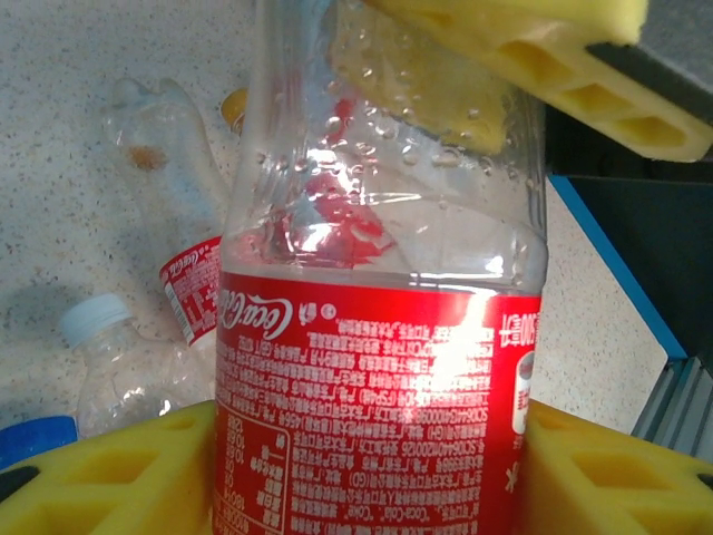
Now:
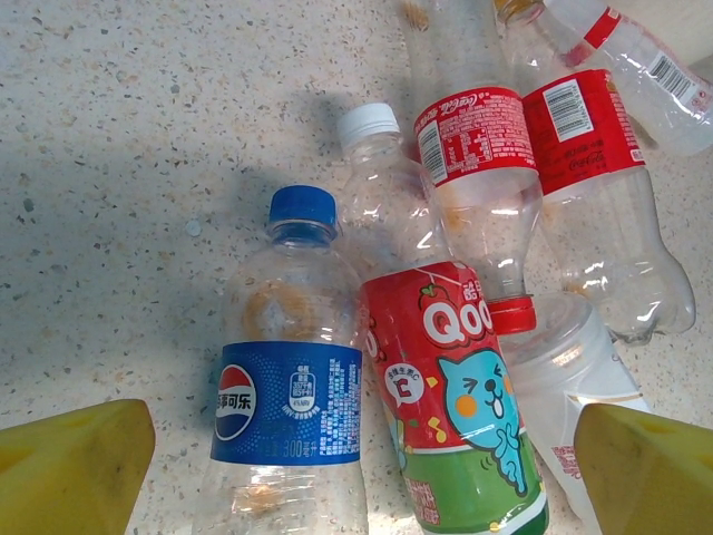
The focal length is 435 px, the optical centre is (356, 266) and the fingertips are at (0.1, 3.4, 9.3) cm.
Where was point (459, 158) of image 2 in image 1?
[198, 317]
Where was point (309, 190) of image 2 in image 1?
[25, 426]
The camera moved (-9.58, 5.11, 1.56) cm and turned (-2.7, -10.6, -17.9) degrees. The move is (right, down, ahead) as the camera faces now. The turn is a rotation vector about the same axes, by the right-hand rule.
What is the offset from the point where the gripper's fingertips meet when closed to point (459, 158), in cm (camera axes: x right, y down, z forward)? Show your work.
Match in image 1: (198, 317)
Lens distortion: small
With the camera's turn undone = (198, 317) rotated by (2.7, 10.6, 17.9) degrees = (279, 258)
Parallax in x = 279 - 459 = -180 px
Pixels from centre = 279 - 356 = -77 px
Depth = (focal length × move right - pixels from centre × move ahead) / parallax = (435 × (-9.58) - (-77) × 1.56) / (-180) = (-4167.3 - (-120.12)) / (-180) = -4047.18 / (-180) = 22.5 cm
Right of the camera = (x - centre x) × depth / focal length = (459 - 356) × 22.5 / 435 = 5.3 cm
Down from the camera = (y - centre y) × depth / focal length = (158 - 266) × 22.5 / 435 = -5.6 cm
From the fingertips = (right, down, depth) - fingertips = (5.3, -5.6, 22.5) - (0.1, 3.4, 9.3) = (5.2, -9.0, 13.2) cm
Would closing now pinch that exact spot? no
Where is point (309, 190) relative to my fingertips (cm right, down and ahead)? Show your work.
Match in image 1: (25, 426)
Lens distortion: small
With the camera's turn undone = (25, 426) rotated by (2.7, 10.6, 17.9) degrees = (114, 303)
Parallax in x = 114 - 309 = -195 px
Pixels from centre = 114 - 356 = -242 px
Depth = (focal length × move right - pixels from centre × move ahead) / parallax = (435 × (-9.58) - (-242) × 1.56) / (-195) = (-4167.3 - (-377.52)) / (-195) = -3789.78 / (-195) = 19.4 cm
Right of the camera = (x - centre x) × depth / focal length = (309 - 356) × 19.4 / 435 = -2.1 cm
Down from the camera = (y - centre y) × depth / focal length = (190 - 266) × 19.4 / 435 = -3.4 cm
From the fingertips = (right, down, depth) - fingertips = (-2.1, -3.4, 19.4) - (0.1, 3.4, 9.3) = (-2.2, -6.8, 10.1) cm
Would closing now pinch that exact spot? no
